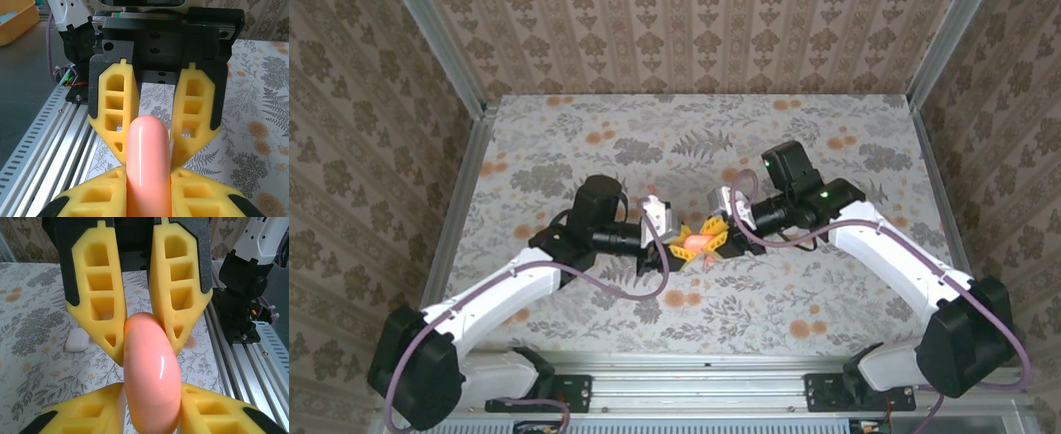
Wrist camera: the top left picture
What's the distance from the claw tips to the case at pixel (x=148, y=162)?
2.0 cm
